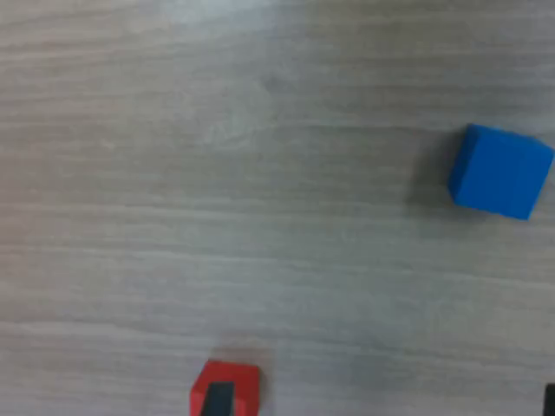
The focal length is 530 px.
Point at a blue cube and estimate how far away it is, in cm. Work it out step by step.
Pixel: (501, 166)
Edge pixels: (456, 161), (544, 182)
Span in the image = √((544 − 456)² + (182 − 161)²) = 90 px
True span ≈ 3.0 cm
Distance from the camera = focal length × true span / span in the image = 530 × 3.0 / 90 = 17.7 cm
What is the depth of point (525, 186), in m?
0.177
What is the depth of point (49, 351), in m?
0.267
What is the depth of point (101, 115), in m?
0.227
